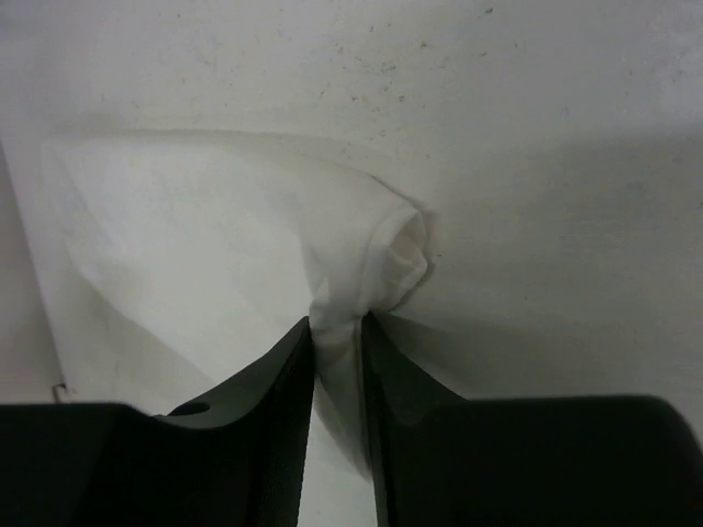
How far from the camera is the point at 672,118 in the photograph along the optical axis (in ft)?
0.270

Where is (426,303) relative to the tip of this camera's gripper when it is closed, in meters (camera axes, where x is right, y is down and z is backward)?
(0.027, -0.008, 0.016)

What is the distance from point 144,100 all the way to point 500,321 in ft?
0.719

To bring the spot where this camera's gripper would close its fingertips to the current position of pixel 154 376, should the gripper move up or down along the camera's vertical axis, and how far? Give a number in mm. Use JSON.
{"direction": "down", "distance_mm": 63}

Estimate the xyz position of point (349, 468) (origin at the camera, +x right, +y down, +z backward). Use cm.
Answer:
(-0.1, 8.4, -17.9)

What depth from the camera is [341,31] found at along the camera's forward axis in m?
0.132

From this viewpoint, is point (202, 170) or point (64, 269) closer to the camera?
point (202, 170)

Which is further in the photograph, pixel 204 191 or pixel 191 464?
pixel 204 191

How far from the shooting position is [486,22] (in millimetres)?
102

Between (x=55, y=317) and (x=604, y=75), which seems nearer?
(x=604, y=75)

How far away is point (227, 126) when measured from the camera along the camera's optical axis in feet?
0.604

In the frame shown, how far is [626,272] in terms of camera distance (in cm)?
9.4

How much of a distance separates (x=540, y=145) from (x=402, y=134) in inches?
1.58

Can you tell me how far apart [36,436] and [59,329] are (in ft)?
2.022

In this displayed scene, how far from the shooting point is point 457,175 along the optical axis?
116 mm

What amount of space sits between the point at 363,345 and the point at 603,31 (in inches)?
3.60

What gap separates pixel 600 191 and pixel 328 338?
8.9 centimetres

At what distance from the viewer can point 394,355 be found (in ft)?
0.344

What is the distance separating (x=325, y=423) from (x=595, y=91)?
0.131 m

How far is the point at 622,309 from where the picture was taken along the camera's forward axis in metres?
0.096

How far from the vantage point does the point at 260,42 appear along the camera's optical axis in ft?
0.519

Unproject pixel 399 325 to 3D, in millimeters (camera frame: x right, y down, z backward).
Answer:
(15, 19, -143)

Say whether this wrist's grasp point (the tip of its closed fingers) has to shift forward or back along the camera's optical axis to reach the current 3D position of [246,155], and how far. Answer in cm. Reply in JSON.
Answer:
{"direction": "forward", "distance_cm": 2.4}

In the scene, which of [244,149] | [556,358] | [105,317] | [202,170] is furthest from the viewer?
[105,317]

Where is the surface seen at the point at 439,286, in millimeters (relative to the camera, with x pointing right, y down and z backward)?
(26, 5, -128)

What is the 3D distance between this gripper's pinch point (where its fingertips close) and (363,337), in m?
0.025

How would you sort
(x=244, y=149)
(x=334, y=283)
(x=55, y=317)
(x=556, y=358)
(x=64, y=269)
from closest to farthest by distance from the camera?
(x=556, y=358), (x=334, y=283), (x=244, y=149), (x=64, y=269), (x=55, y=317)
